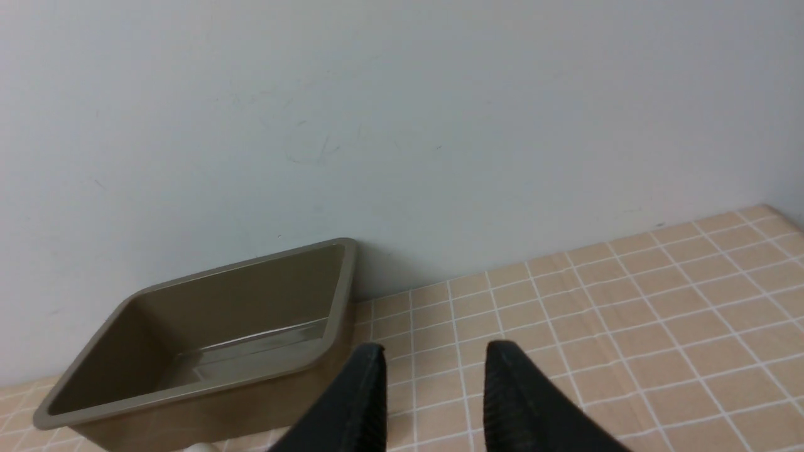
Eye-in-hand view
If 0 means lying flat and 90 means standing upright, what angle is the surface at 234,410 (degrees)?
75

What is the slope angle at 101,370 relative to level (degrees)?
78

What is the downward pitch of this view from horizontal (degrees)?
25

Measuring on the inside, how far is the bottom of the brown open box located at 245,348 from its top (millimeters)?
90

